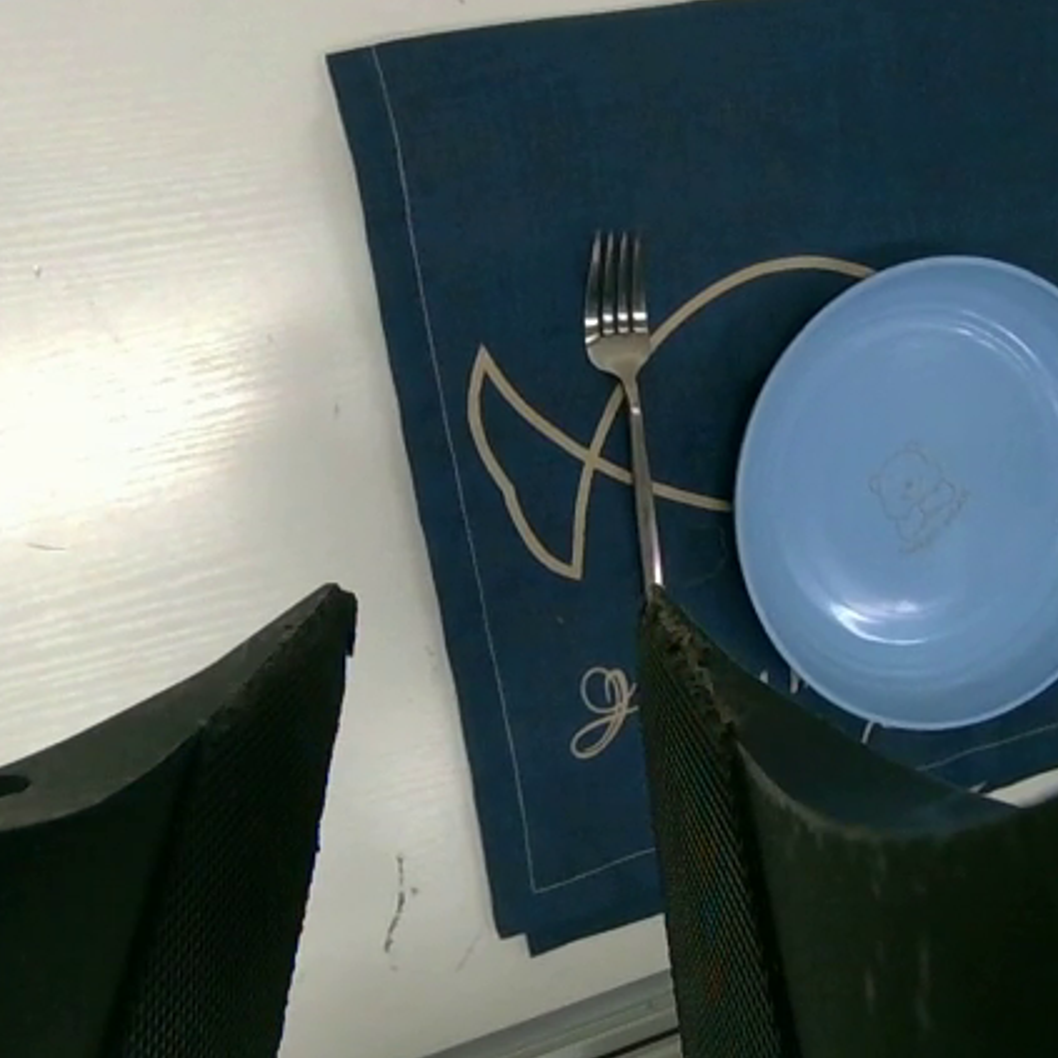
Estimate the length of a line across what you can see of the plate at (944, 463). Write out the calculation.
Real span ~ 19.9 cm
Opposite edges: (941, 258), (941, 726)
Span in pixels = 726 - 258 = 468 px
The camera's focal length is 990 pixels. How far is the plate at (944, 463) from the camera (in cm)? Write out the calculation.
Distance = focal length * real span / span in pixels = 990 * 19.9 / 468 = 42.1 cm
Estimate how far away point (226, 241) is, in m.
0.358
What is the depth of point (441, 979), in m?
0.406
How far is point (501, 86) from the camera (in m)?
0.371
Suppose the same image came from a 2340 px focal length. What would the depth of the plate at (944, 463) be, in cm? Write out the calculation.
Distance = focal length * real span / span in pixels = 2340 * 19.9 / 468 = 99.5 cm
